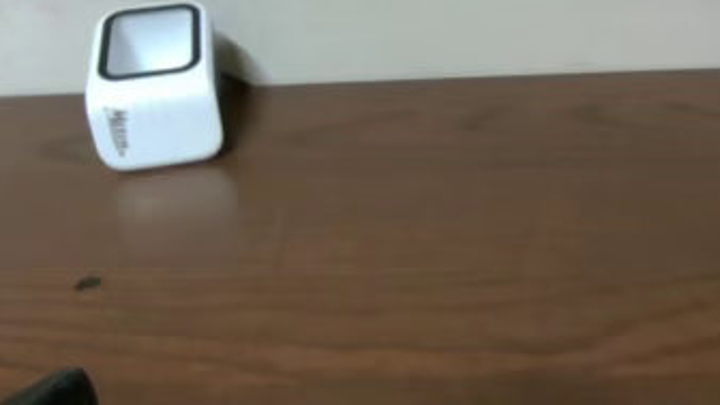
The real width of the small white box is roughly 86 mm.
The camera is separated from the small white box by 472 mm.
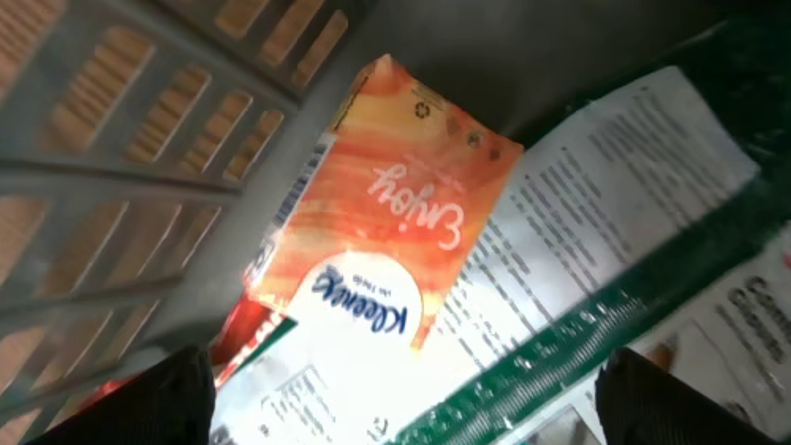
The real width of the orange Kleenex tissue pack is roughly 51 mm.
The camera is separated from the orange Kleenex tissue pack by 139 mm.
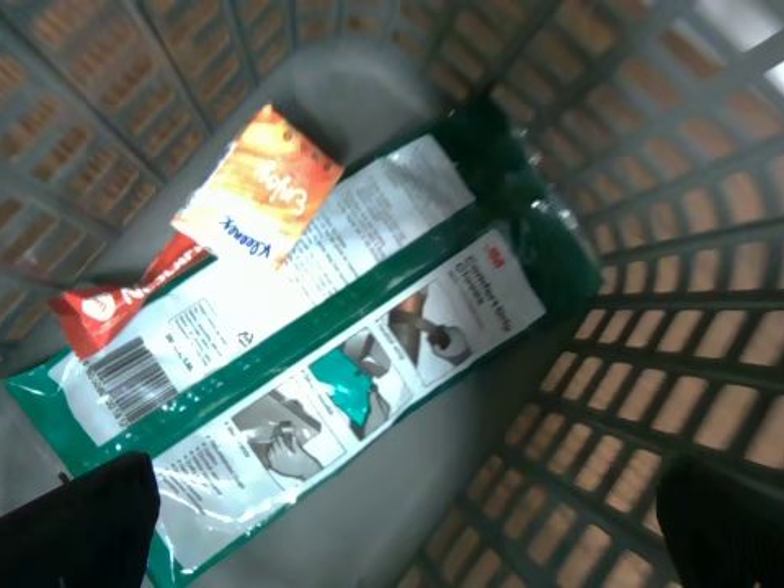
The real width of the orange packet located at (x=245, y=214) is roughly 49 mm.
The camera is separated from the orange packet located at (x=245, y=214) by 253 mm.
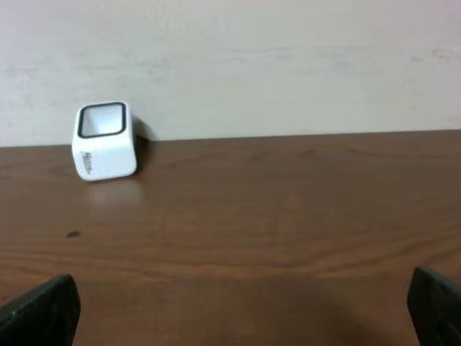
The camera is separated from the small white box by 472 mm.
